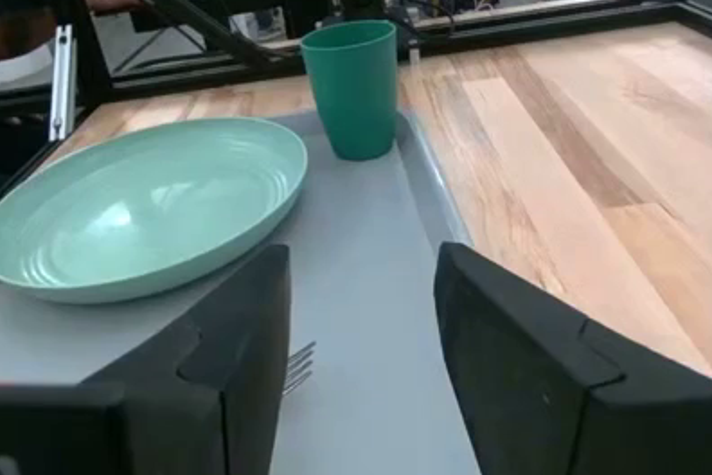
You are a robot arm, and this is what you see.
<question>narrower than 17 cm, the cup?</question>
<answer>Yes.</answer>
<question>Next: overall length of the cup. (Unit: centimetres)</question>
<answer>12.4</answer>
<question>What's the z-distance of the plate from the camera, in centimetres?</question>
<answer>48.8</answer>
